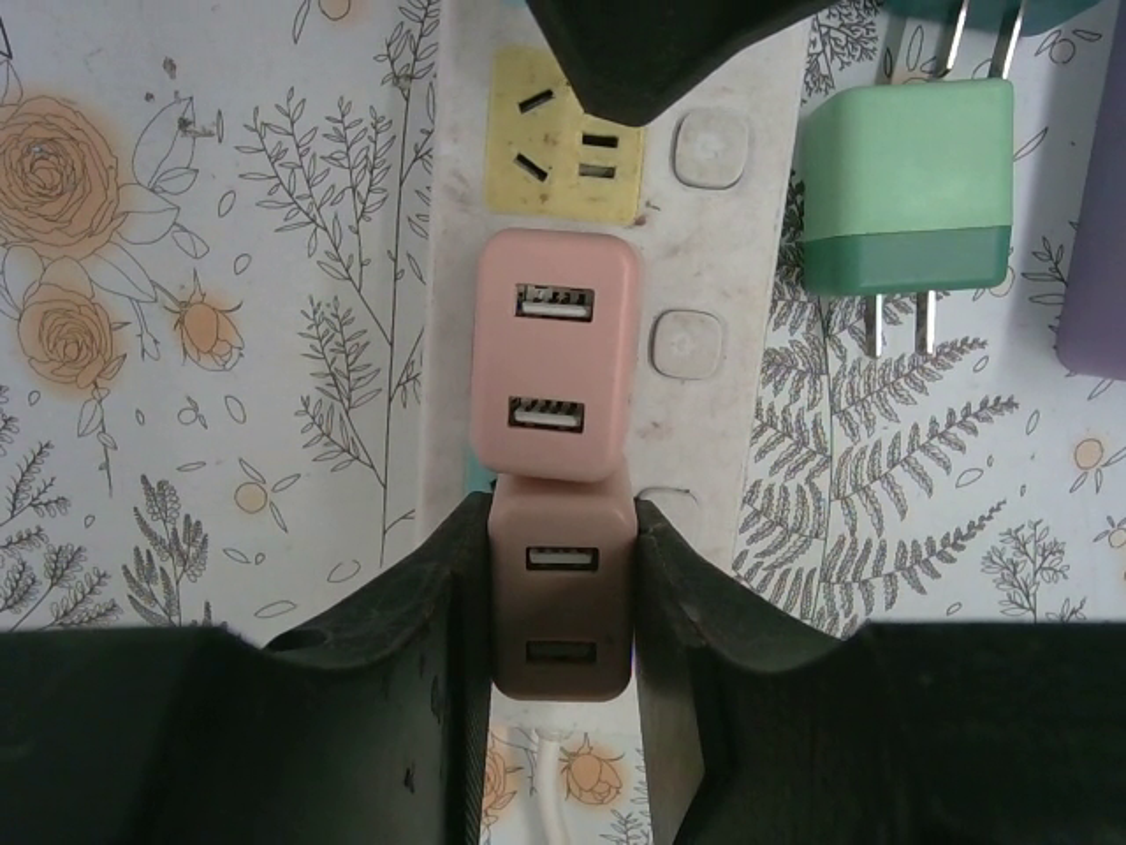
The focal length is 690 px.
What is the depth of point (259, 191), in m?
0.18
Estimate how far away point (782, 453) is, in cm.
19.2
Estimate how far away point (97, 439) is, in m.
0.19
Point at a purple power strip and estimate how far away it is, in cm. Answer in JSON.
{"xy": [1093, 330], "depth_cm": 17.0}
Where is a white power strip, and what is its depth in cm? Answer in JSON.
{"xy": [706, 242], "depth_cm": 15.1}
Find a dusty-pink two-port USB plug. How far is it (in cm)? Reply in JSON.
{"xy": [556, 291], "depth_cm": 10.8}
